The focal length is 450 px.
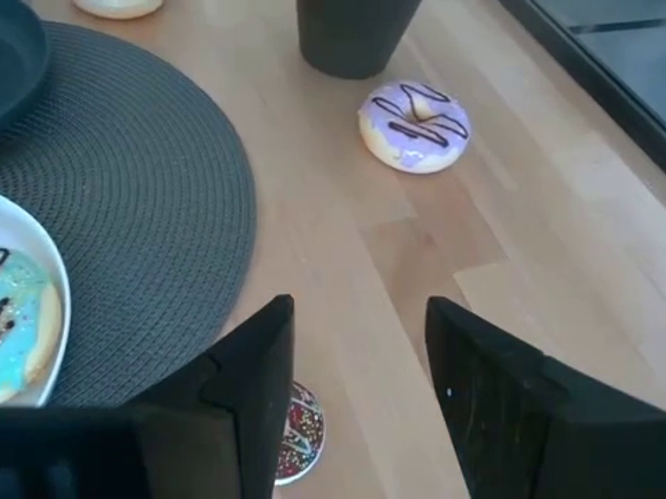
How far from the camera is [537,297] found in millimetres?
293

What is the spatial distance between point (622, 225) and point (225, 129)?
1.004ft

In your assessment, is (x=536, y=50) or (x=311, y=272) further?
(x=536, y=50)

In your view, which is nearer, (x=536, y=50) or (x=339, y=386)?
(x=339, y=386)

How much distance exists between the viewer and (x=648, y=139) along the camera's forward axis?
39.7cm

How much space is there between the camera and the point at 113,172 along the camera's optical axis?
290 mm

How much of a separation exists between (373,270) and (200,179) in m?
0.130

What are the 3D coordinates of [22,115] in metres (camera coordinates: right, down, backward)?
(-0.213, -0.092, -0.302)

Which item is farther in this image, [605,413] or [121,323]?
[121,323]

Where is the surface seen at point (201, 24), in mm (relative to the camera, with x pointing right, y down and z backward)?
(-118, -202, -399)

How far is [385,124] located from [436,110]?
4.7 cm

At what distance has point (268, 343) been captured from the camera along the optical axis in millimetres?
77

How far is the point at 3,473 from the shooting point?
3.6cm

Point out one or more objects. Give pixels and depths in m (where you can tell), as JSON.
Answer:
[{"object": "small sprinkled donut", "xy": [294, 433]}, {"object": "pink-iced donut", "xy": [414, 124], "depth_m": 0.324}]

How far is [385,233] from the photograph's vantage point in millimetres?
301

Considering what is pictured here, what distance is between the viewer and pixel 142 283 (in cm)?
25.1

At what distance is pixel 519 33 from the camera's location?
0.480 metres

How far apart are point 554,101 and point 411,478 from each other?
1.177 feet
